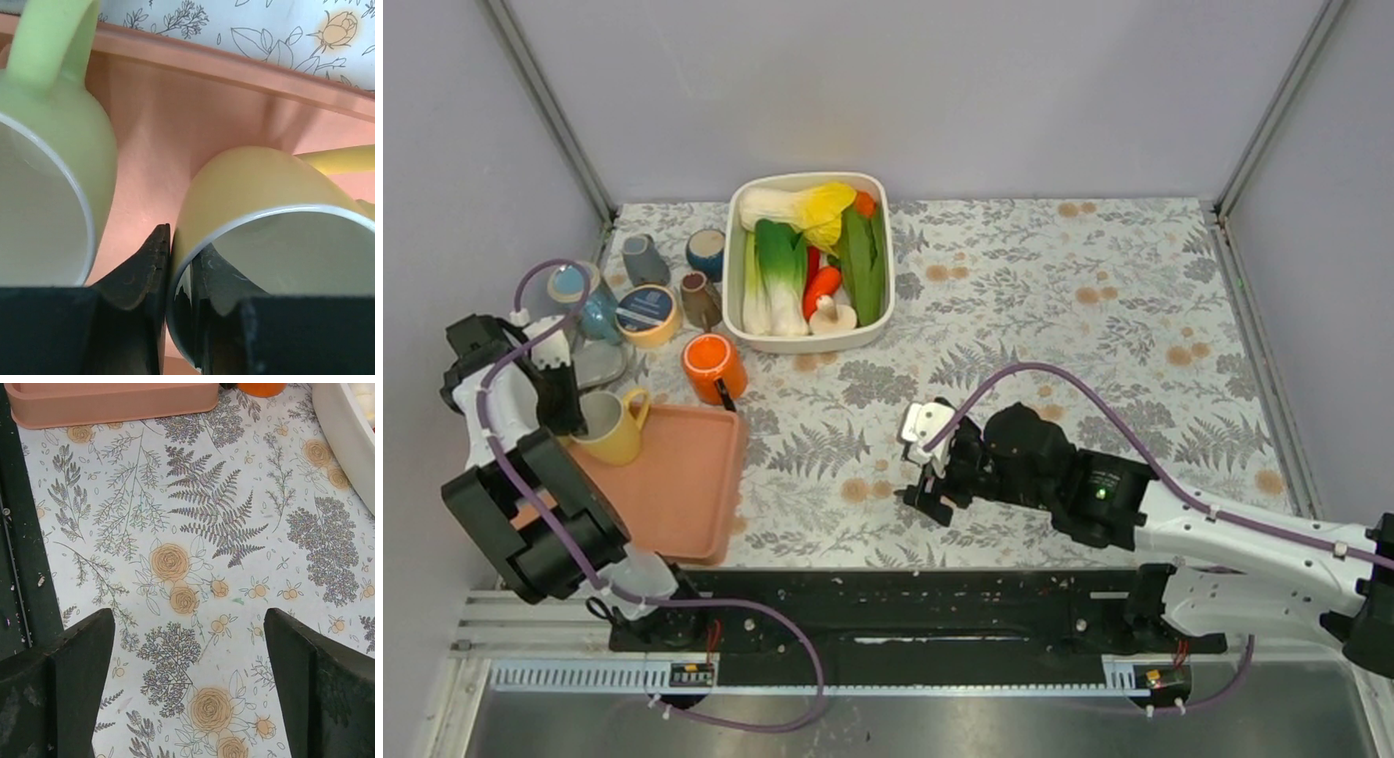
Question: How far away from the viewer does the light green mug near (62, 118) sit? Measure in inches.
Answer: 4.1

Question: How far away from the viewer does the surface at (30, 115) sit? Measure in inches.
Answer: 3.6

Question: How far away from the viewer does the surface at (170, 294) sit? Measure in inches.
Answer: 4.1

